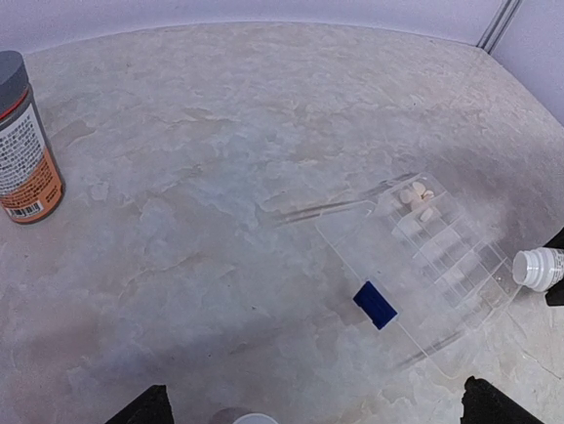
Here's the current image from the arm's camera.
Operator: gripper needs to line up with the grey-capped orange-labelled bottle at (31, 183) — move left or right?
a. right
b. left
Robot: b
Operator: In the photo, do the fingertips sit to the right or to the left of the small white bottle at (541, 268)?
a. left
b. right
Robot: a
Operator: Taking the grey-capped orange-labelled bottle at (31, 183) as the starting point, is the small white bottle at (541, 268) up or down in the frame?
a. down
b. up
Robot: a
